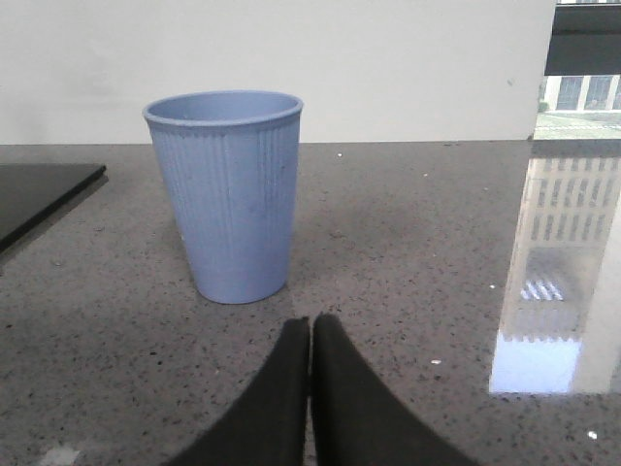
At what distance from the camera does the spot at (505, 329) appear? Use mm.
248
Where in the image do you see the pale blue ribbed cup, and how far from the camera (in mm)?
(225, 194), 234 mm
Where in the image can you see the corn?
not visible
I want to know how far the spot at (39, 450) is from the camera. Use mm.
186
